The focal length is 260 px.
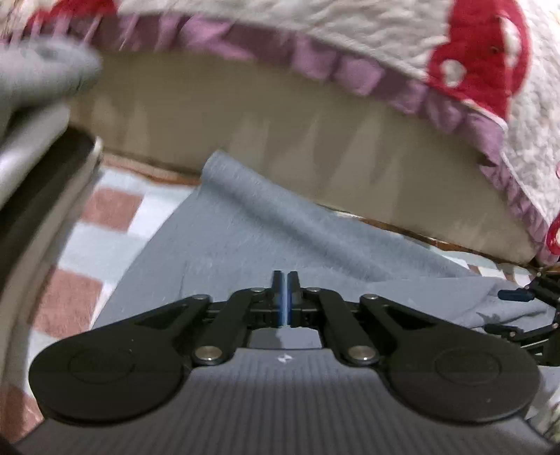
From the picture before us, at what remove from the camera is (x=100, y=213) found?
23.9cm

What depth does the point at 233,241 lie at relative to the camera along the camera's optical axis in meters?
0.275

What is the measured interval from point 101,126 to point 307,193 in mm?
330

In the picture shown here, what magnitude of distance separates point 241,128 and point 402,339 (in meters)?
0.312

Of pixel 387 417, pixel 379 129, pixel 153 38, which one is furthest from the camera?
pixel 379 129

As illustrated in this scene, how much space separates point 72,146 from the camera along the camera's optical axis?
193 mm

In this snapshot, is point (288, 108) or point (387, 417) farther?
point (288, 108)

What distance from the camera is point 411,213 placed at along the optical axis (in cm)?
41.4

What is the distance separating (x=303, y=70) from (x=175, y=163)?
0.216 meters

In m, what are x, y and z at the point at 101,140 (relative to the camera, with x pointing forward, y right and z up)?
(0.309, -0.269, 0.116)

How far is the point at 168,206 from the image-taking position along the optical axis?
28.6cm

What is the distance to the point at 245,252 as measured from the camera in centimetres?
27.0

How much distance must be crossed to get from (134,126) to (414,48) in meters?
0.389

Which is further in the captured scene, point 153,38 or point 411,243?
point 411,243

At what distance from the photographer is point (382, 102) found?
296 mm

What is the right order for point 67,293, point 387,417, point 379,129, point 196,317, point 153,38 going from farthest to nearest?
1. point 379,129
2. point 153,38
3. point 67,293
4. point 196,317
5. point 387,417

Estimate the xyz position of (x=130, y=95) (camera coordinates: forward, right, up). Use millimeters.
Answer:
(278, -202, 164)

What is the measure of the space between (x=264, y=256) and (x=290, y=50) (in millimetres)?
233

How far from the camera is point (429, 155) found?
0.341 metres

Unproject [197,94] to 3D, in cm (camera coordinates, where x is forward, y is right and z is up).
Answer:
(28.8, -10.5, 15.5)

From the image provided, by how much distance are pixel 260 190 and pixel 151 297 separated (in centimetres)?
18.8

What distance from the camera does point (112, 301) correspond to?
176mm

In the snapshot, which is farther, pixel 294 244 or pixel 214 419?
pixel 294 244
